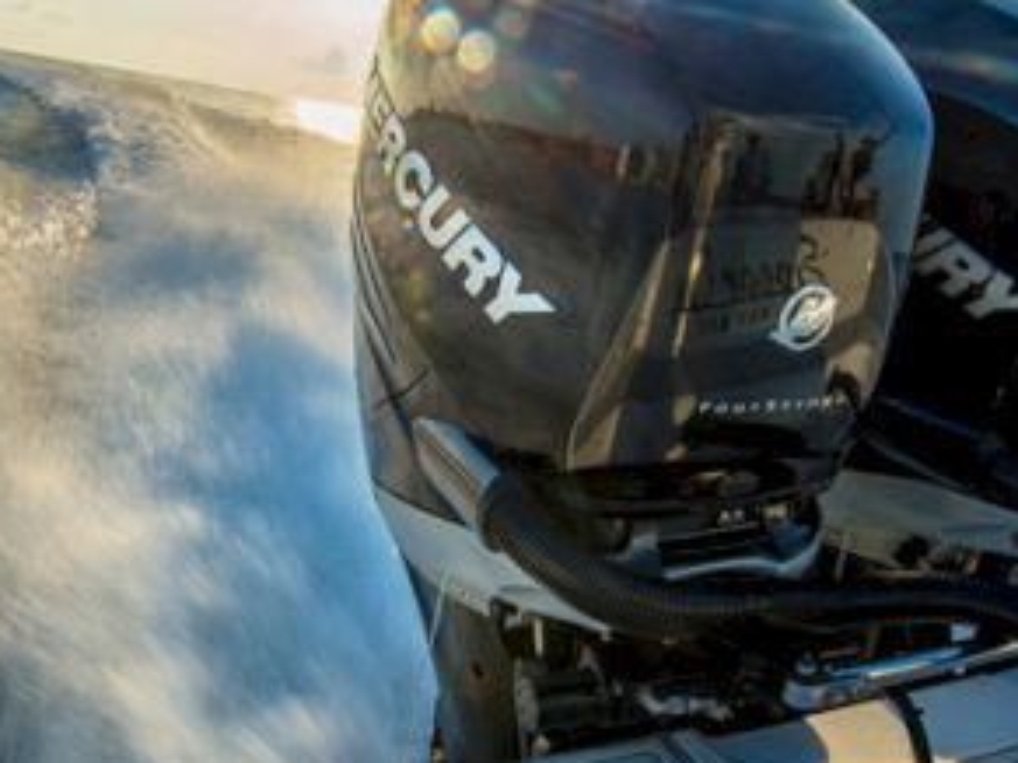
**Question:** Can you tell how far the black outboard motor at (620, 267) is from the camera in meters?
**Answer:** about 1.39 metres

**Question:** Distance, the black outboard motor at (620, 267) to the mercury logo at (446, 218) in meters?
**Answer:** about 0.25 metres

